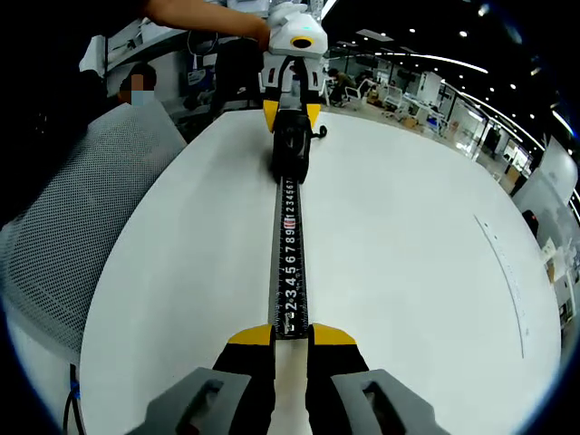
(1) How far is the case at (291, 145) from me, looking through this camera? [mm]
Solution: roughly 210 millimetres
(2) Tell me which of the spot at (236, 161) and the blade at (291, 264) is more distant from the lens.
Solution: the spot at (236, 161)
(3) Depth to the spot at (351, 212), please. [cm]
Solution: roughly 21.3 centimetres
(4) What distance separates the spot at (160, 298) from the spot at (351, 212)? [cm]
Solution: roughly 21.4 centimetres
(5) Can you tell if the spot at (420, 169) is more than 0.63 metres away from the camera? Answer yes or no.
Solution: no
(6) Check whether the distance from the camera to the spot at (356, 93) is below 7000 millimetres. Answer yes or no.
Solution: yes
